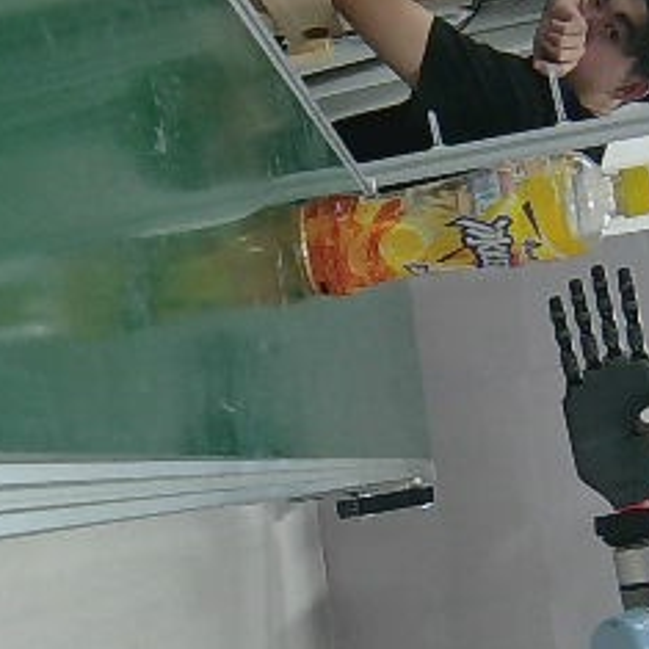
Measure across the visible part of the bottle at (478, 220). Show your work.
True size ≈ 6.2 cm
Edge pixels: (470, 172), (486, 267)
Size in pixels = √((486 - 470)² + (267 - 172)²) = 96 px
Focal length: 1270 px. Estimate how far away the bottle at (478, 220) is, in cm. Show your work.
Distance = focal length × true size / size in pixels = 1270 × 6.2 / 96 = 82.0 cm
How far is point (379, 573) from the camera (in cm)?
175.7
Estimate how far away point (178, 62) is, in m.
0.548
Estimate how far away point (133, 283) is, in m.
0.441
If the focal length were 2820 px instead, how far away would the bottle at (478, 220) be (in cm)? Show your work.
Distance = focal length × true size / size in pixels = 2820 × 6.2 / 96 = 182.1 cm
